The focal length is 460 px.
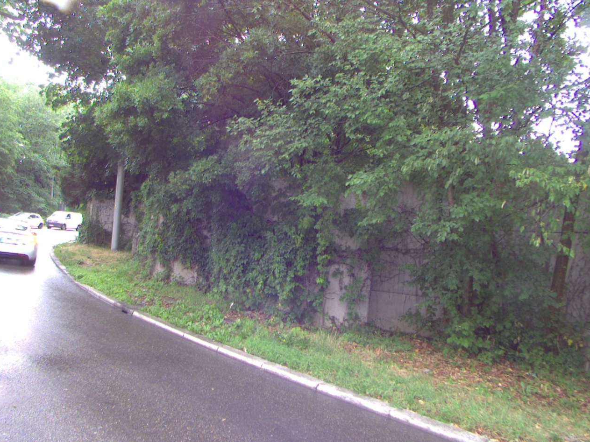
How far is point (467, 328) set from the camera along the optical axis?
301 inches

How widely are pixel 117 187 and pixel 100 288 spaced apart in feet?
43.8

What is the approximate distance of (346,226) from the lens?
8.80 m

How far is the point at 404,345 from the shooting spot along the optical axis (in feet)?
27.7

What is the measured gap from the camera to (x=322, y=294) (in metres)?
9.45

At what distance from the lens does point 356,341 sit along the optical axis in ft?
27.7

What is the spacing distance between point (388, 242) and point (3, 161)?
2272 inches

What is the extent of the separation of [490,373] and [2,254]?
1365 cm

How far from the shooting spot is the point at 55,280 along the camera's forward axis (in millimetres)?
12514

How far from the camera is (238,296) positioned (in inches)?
382

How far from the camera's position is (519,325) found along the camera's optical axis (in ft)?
26.1

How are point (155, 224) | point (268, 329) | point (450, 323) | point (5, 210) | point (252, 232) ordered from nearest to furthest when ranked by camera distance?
point (268, 329), point (450, 323), point (252, 232), point (155, 224), point (5, 210)

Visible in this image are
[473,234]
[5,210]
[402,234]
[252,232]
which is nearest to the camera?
[473,234]

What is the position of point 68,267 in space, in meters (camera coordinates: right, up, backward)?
(-7.78, -1.53, -15.05)

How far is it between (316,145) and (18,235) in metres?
11.5

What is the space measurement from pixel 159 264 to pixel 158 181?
3270 mm

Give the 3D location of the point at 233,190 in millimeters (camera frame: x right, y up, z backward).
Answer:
(-1225, 580, -9034)

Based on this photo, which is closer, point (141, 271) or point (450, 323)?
point (450, 323)

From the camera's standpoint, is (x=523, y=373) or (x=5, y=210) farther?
(x=5, y=210)

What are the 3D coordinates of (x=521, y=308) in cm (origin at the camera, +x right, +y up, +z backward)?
(370, -140, -801)

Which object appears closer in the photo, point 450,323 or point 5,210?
point 450,323

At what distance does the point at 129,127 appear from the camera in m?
9.41

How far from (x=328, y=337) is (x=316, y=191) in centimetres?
272
